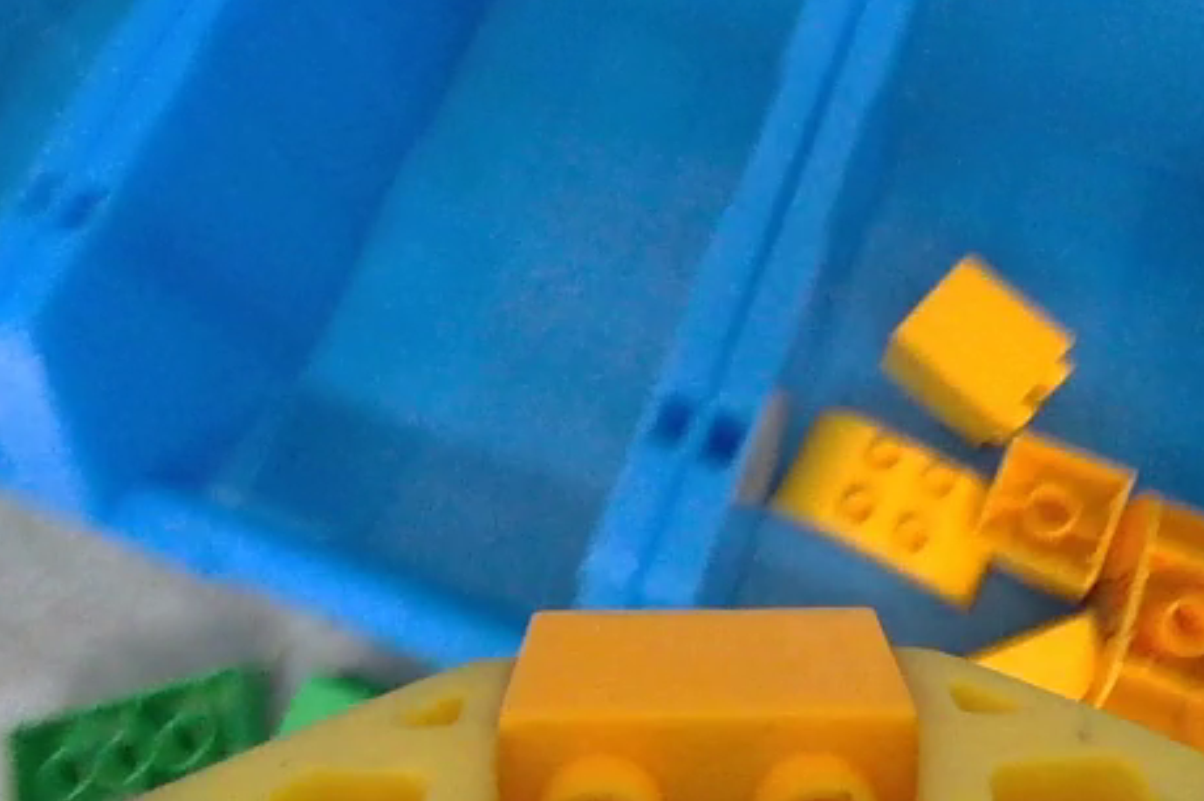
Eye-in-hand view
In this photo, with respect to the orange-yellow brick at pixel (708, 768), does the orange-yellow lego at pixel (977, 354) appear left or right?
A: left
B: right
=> B
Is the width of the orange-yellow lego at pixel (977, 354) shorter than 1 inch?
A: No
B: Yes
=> A
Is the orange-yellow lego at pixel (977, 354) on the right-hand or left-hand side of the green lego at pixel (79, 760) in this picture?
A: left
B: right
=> B
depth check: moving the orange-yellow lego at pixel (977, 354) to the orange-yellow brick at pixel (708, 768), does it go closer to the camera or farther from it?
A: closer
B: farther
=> A
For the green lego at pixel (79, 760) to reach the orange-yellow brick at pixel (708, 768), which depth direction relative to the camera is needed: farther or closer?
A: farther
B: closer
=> B
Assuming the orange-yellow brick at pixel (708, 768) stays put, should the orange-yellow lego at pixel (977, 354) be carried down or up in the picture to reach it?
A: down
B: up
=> A
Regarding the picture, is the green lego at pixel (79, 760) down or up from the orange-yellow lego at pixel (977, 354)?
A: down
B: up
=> A
